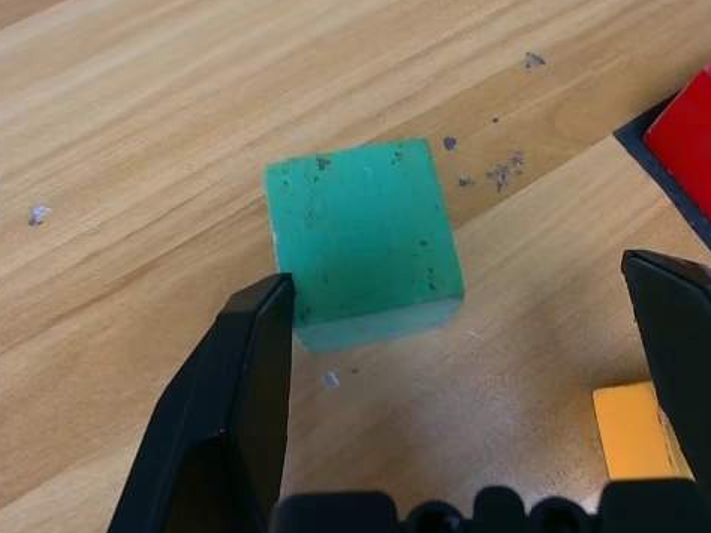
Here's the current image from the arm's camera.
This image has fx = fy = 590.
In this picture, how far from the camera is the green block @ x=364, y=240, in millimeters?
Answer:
Around 134 millimeters.
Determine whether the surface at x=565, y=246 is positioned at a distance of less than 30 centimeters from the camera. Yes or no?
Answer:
Yes.
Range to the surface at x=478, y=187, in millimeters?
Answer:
Around 177 millimeters.
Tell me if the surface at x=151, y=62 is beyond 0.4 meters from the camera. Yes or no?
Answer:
No.
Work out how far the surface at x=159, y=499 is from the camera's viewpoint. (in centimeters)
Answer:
Around 7.0 centimeters.
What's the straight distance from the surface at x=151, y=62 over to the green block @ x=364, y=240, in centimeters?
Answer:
Around 10.8 centimeters.
